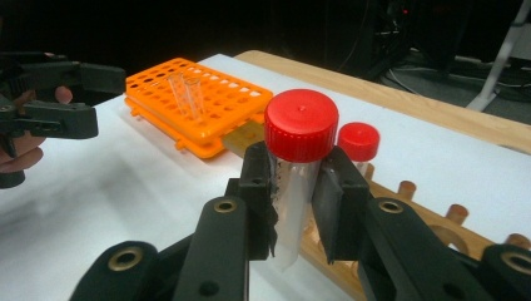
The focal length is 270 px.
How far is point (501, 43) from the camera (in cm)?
164.2
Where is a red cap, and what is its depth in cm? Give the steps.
Pixel: (301, 116)
Edges: (301, 89), (301, 162)
Apparent size = 162 - 89 = 73 px
Real size ≈ 2.0 cm
Distance = focal length × real size / apparent size = 270 × 2.0 / 73 = 7.4 cm
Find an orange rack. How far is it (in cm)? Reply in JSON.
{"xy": [234, 98], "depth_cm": 35.6}
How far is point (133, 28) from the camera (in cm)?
106.0
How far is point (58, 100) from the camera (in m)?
0.248
